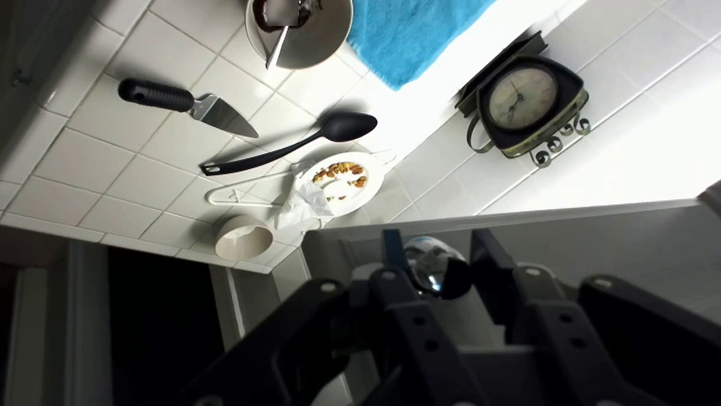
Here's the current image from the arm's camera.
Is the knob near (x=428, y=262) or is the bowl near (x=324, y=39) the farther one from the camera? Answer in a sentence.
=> It would be the bowl.
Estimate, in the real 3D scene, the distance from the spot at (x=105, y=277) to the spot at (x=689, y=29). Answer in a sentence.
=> They're about 2.22 metres apart.
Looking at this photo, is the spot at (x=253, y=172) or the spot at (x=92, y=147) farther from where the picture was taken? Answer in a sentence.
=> The spot at (x=253, y=172) lies farther out.
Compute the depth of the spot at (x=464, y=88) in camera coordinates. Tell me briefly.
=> Roughly 0.85 metres.
